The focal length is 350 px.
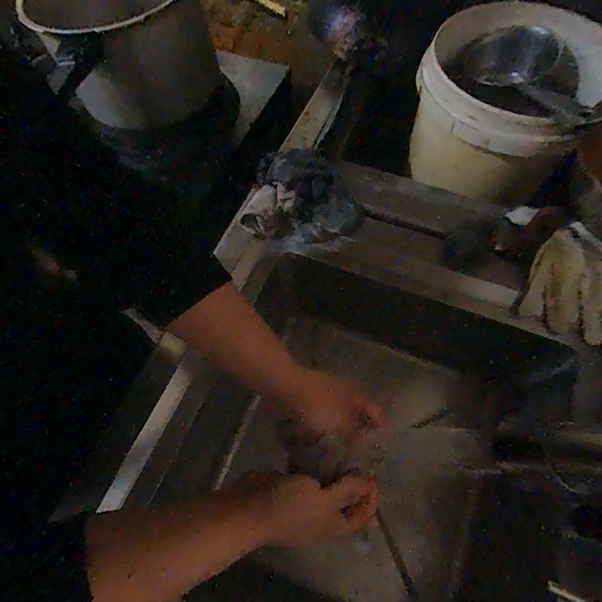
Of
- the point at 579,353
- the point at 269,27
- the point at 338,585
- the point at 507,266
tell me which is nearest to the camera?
the point at 338,585

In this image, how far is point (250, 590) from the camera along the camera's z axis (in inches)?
14.40

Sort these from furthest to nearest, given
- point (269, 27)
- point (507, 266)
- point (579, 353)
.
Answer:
point (269, 27), point (507, 266), point (579, 353)

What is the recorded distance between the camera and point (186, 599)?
35.7 centimetres

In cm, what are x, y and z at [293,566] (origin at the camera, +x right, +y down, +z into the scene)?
(-0.9, 29.2, 38.8)

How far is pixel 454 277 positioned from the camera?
1.614 feet

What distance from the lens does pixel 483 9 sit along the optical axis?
60.4cm

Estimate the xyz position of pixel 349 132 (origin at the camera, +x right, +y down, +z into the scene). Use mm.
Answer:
(108, -378, 793)

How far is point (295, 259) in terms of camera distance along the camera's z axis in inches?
20.61

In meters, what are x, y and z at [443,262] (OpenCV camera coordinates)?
(0.202, -0.054, 0.500)

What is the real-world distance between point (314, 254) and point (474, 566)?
1.378 feet

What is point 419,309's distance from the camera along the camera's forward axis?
496 mm

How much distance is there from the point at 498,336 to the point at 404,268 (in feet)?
0.495

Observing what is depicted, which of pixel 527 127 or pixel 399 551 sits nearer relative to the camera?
pixel 399 551

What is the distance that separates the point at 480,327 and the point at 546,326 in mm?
75

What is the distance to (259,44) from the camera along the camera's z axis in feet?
3.430

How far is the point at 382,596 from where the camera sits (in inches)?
15.00

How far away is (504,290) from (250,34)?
1.040m

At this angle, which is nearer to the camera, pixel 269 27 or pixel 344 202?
pixel 344 202

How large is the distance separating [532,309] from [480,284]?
69 millimetres

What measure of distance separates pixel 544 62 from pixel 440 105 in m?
0.243

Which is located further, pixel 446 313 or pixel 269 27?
pixel 269 27

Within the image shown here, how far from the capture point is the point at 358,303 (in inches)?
20.12
